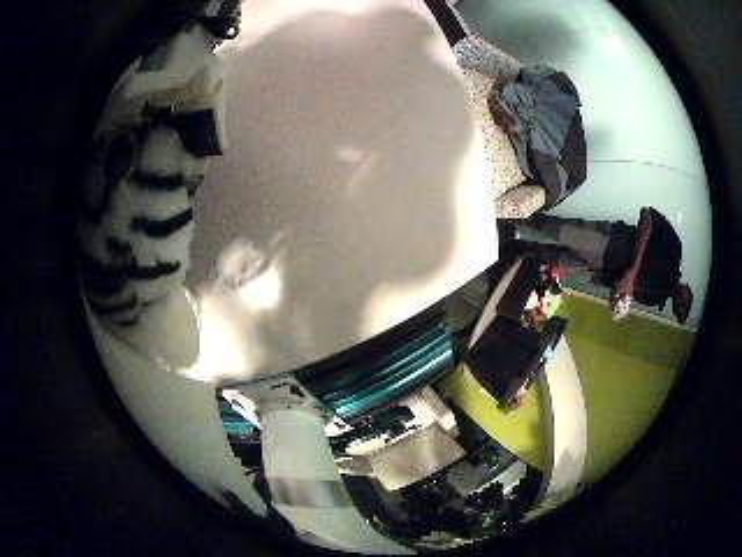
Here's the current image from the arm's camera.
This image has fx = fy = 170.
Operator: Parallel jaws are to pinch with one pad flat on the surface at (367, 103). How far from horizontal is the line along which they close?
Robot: About 90°.
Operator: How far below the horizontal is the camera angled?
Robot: About 62°.
